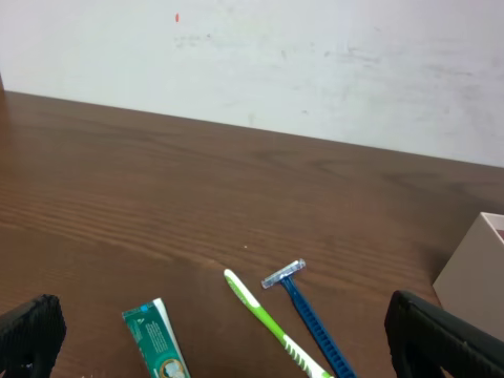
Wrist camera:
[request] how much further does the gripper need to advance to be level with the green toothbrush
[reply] 9.4 centimeters.
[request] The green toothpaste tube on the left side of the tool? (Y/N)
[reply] Y.
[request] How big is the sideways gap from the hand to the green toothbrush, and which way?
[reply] 6.5 centimeters to the right.
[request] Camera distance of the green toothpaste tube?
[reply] 26.4 centimeters.
